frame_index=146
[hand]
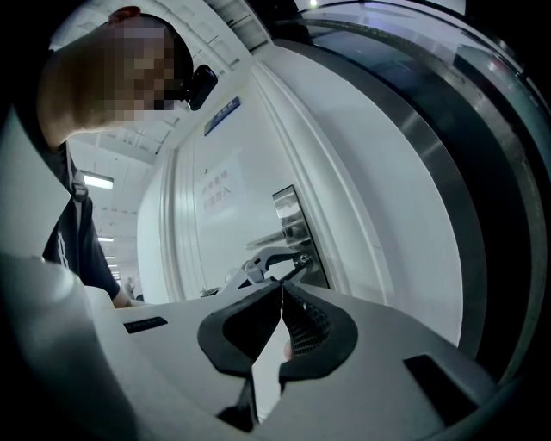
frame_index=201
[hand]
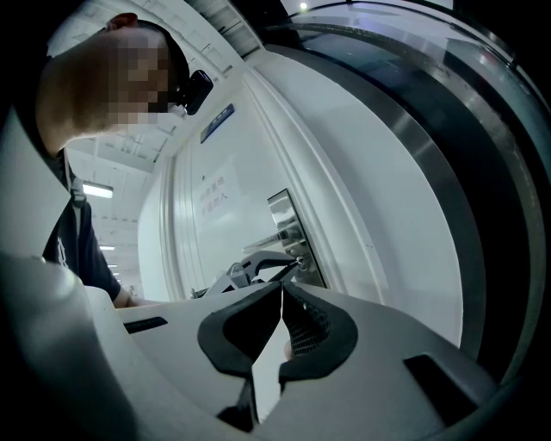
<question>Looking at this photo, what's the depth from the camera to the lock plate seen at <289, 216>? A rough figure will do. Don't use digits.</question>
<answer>Thirty-four centimetres</answer>
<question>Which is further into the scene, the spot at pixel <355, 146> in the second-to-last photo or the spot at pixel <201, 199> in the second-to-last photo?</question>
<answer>The spot at pixel <201, 199> in the second-to-last photo</answer>
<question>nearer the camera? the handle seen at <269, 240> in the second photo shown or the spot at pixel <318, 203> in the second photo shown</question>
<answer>The spot at pixel <318, 203> in the second photo shown</answer>
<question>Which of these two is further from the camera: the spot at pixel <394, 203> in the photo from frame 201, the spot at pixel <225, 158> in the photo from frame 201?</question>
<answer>The spot at pixel <225, 158> in the photo from frame 201</answer>
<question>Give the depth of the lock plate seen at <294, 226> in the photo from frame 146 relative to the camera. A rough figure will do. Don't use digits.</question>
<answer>Thirty-three centimetres</answer>
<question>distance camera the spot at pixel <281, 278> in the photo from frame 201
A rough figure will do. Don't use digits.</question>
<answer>Twenty-three centimetres</answer>
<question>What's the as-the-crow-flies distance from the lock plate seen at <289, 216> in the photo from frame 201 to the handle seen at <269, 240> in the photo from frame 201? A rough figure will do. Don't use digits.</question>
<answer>Nine centimetres</answer>
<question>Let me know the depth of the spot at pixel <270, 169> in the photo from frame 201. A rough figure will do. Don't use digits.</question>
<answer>Forty-one centimetres</answer>
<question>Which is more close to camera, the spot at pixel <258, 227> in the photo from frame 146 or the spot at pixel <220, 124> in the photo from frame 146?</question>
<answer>The spot at pixel <258, 227> in the photo from frame 146</answer>
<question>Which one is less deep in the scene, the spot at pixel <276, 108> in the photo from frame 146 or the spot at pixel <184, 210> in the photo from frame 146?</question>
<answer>The spot at pixel <276, 108> in the photo from frame 146</answer>
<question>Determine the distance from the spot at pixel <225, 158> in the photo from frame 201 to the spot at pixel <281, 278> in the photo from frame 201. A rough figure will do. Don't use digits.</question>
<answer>Fifty-five centimetres</answer>
